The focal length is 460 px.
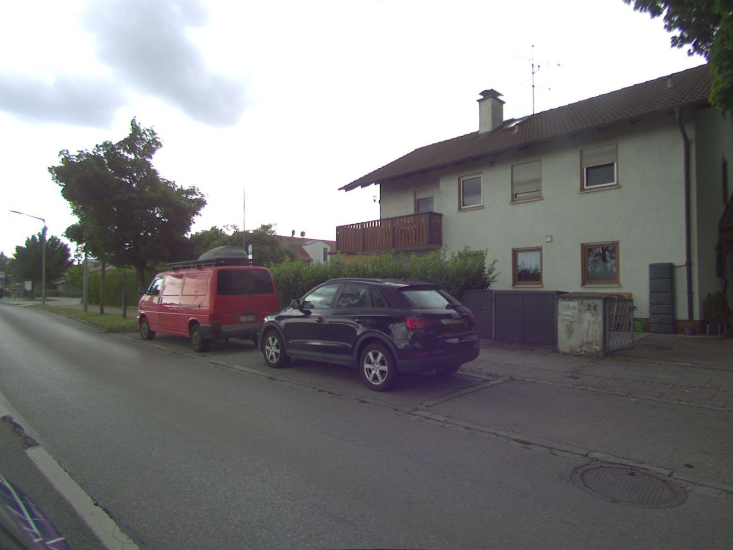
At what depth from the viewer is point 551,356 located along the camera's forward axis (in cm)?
944

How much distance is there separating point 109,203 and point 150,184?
4.88ft

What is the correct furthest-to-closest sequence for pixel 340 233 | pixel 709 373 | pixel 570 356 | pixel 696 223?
1. pixel 340 233
2. pixel 696 223
3. pixel 570 356
4. pixel 709 373

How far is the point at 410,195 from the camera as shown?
19.4 metres

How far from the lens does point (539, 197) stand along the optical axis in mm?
14650

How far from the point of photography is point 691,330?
1115 cm

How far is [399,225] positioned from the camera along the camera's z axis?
703 inches

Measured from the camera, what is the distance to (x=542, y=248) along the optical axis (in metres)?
14.4

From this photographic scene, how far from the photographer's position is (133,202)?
14552 millimetres

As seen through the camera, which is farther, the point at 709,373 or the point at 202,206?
the point at 202,206

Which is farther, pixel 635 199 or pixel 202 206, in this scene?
pixel 202 206

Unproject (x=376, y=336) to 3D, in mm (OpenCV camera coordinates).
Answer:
(154, 859, 6547)

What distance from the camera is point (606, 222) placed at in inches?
514

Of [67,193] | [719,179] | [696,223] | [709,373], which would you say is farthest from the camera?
[67,193]

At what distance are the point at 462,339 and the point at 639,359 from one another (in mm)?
4776

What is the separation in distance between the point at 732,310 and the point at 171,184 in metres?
18.1

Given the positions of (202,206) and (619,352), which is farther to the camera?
(202,206)

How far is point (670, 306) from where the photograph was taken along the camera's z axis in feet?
37.6

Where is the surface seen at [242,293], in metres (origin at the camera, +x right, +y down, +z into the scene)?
(-2.75, 0.39, 10.25)

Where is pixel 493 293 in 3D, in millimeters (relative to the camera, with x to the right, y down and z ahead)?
(2969, 417, 10543)

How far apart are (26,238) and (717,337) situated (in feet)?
181

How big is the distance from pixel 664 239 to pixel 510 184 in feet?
16.4

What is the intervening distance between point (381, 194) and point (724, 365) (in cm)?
1490
